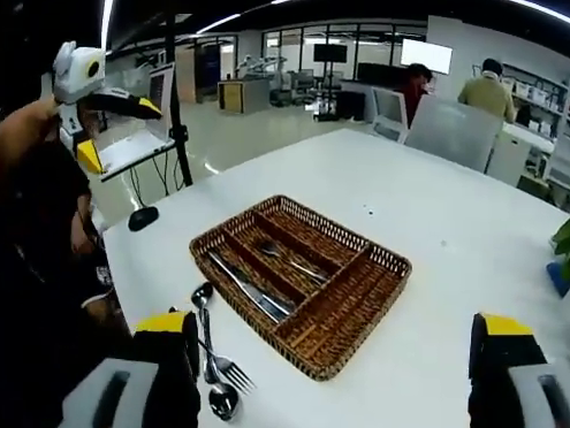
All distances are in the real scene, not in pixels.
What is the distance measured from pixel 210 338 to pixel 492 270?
57.5 cm

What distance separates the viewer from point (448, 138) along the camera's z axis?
36.67 inches

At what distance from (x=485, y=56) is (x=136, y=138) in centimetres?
537.4

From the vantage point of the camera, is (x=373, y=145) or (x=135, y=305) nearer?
(x=135, y=305)

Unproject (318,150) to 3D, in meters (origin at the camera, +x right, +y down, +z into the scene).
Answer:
(0.133, -0.263, 0.969)

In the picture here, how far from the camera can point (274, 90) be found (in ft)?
17.915

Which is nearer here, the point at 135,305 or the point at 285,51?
the point at 135,305

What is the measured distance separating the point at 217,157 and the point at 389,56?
15.202 ft

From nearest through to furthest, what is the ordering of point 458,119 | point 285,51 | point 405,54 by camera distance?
point 458,119 → point 405,54 → point 285,51

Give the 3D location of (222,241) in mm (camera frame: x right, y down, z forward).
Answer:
(-136, 58, 512)

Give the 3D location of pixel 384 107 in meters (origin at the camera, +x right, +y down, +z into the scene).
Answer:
(0.868, -0.980, 1.924)

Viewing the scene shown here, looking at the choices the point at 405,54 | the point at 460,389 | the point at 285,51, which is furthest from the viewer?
the point at 285,51

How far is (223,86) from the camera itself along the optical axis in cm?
505.2

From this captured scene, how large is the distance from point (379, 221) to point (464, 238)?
8.91 inches

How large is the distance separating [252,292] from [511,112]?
2.497 m

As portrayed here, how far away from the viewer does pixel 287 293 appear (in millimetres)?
391

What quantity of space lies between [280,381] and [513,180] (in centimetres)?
293.8

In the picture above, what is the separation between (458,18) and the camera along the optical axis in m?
2.674

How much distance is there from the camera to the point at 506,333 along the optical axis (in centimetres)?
5.9

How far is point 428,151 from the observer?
1.024 metres

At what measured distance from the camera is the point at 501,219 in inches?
20.40

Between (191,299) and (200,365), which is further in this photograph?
(191,299)

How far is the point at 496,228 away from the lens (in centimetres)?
48.7
